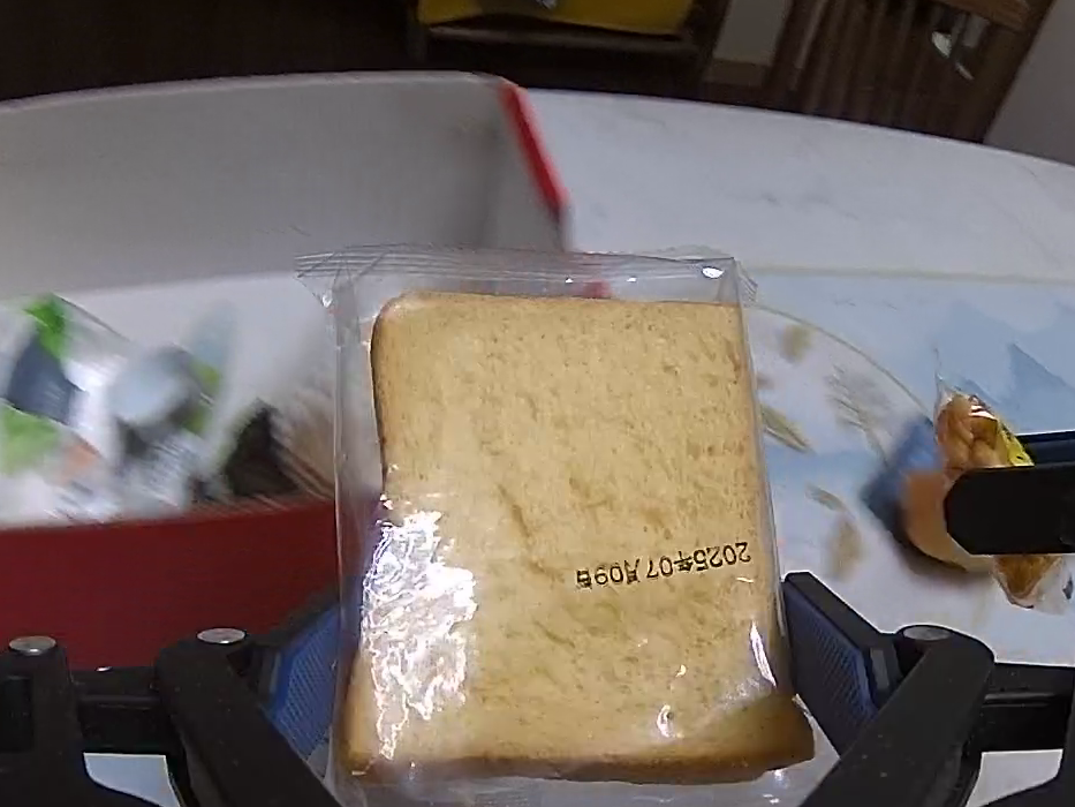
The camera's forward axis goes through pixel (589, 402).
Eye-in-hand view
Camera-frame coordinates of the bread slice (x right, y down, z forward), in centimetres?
0.0, 3.0, 14.1

